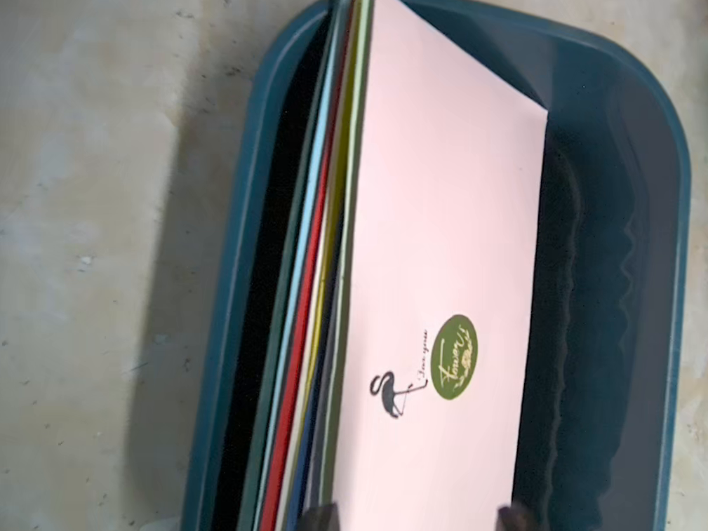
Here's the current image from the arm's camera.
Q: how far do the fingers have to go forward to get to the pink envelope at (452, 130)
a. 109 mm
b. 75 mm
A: a
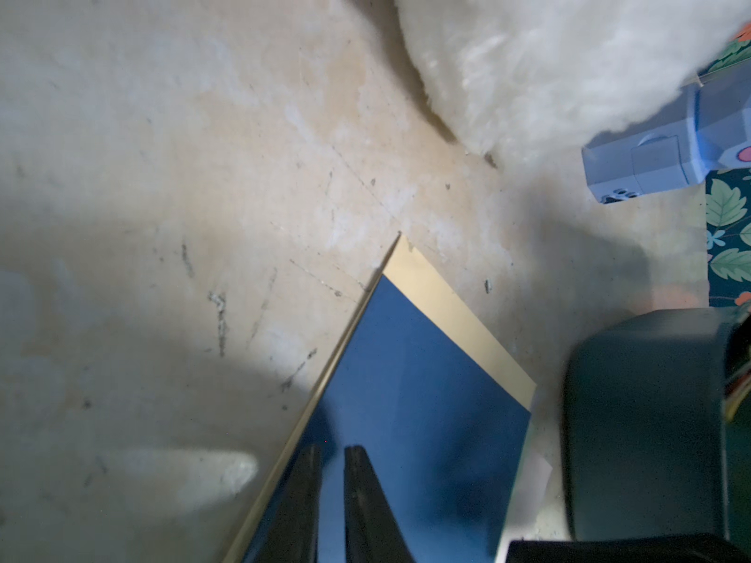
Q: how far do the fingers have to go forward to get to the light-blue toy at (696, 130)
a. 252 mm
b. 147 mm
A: b
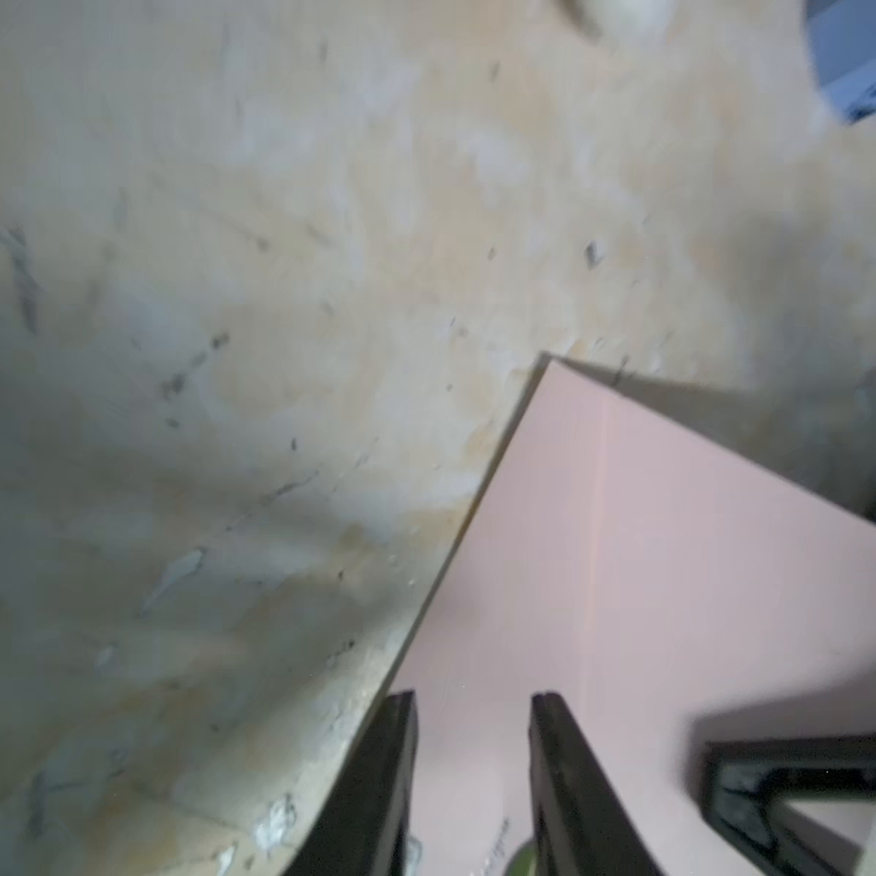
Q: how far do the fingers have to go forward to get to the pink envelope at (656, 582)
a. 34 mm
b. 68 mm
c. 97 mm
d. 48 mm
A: a
